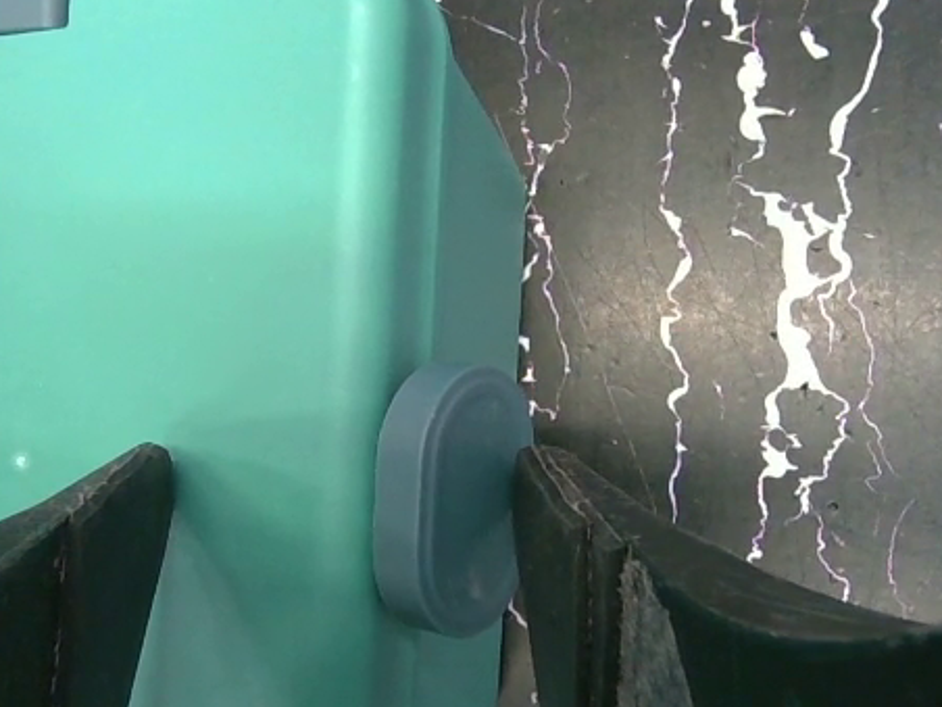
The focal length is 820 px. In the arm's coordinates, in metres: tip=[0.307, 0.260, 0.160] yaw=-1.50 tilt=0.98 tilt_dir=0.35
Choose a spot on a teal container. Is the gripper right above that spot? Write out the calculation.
Teal container: at (184, 215)
Spot straight below the gripper: (342, 461)
Gap right in the image: about -0.028 m
Gap up in the image: about 0.045 m
Image right, in the arm's axes = (cos(yaw), sin(yaw)) = (cos(-1.50), sin(-1.50)) = (0.071, -0.997)
Image up, in the arm's axes = (-sin(yaw), cos(yaw)) = (0.997, 0.071)
Move = gap right * image right + gap up * image up = -0.028 * (0.071, -0.997) + 0.045 * (0.997, 0.071) = (0.043, 0.031) m
Goal = tip + move = (0.307, 0.260) + (0.043, 0.031) = (0.350, 0.291) m
Length of the move = sqrt(0.043^2 + 0.031^2) = 0.053 m
Lined up (within 0.02 m)? 0.053 >= 0.02, so no
